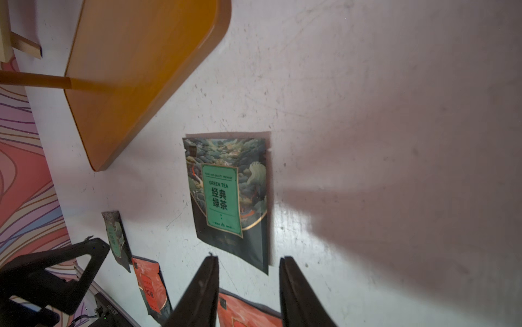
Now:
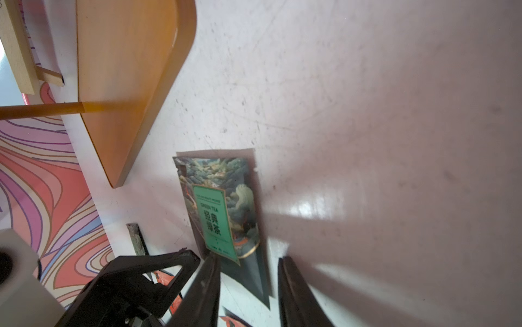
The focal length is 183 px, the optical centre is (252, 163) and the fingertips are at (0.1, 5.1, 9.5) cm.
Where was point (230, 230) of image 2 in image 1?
[238, 204]
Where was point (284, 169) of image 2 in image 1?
[296, 149]
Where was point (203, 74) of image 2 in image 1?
[229, 65]
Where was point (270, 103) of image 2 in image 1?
[290, 95]
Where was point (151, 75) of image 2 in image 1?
[176, 59]
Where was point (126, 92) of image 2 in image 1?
[137, 75]
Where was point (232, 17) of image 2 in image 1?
[265, 22]
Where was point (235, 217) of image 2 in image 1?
[245, 191]
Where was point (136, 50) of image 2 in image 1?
[162, 35]
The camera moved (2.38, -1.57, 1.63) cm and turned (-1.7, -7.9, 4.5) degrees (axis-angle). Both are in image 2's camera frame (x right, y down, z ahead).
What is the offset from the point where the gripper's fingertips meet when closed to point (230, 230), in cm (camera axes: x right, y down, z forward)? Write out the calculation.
Same point in image 1: (238, 204)
Lens distortion: small
Corrected for the turn = (238, 204) rotated by (1.7, 7.9, -4.5) degrees = (266, 198)
Parallax in x = 266 - 230 = 36 px
Pixels from centre = 266 - 252 = 14 px
Depth = (focal length * move right - pixels from centre * move ahead) / parallax = (183 * 2.38 - 14 * 1.63) / 36 = (435.54 - 22.82) / 36 = 412.72 / 36 = 11.5 cm
Right of the camera ~ -1.4 cm
Down from the camera ~ 3.9 cm
From the fingertips = (right, down, depth) - fingertips = (-1.4, 3.9, 11.5) - (0.1, 5.1, 9.5) = (-1.5, -1.2, 2.0) cm
Would the fingertips close on that exact spot? no
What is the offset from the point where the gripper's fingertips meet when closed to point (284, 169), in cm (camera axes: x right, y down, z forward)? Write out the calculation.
Same point in image 1: (296, 149)
Lens distortion: small
Corrected for the turn = (296, 149) rotated by (1.7, 7.9, -4.5) degrees = (322, 138)
Parallax in x = 322 - 284 = 38 px
Pixels from centre = 322 - 252 = 70 px
Depth = (focal length * move right - pixels from centre * move ahead) / parallax = (183 * 2.38 - 70 * 1.63) / 38 = (435.54 - 114.1) / 38 = 321.44 / 38 = 8.5 cm
Right of the camera = (x - centre x) * depth / focal length = (284 - 252) * 8.5 / 183 = 1.5 cm
Down from the camera = (y - centre y) * depth / focal length = (169 - 163) * 8.5 / 183 = 0.3 cm
From the fingertips = (right, down, depth) - fingertips = (1.5, 0.3, 8.5) - (0.1, 5.1, 9.5) = (1.4, -4.8, -1.0) cm
Would the fingertips close on that exact spot? no
